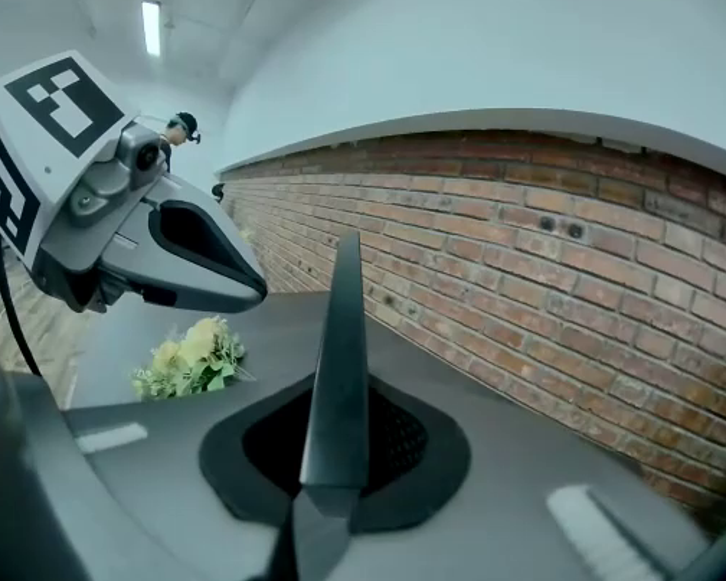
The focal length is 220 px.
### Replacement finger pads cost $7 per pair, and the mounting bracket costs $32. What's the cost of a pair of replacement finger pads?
A pair of replacement finger pads costs $7.

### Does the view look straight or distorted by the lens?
Distorted, wide-angle fisheye look

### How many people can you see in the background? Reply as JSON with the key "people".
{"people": 1}

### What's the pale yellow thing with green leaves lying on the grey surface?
It's a bunch of flowers.

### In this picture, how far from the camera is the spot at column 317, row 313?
roughly 723 mm

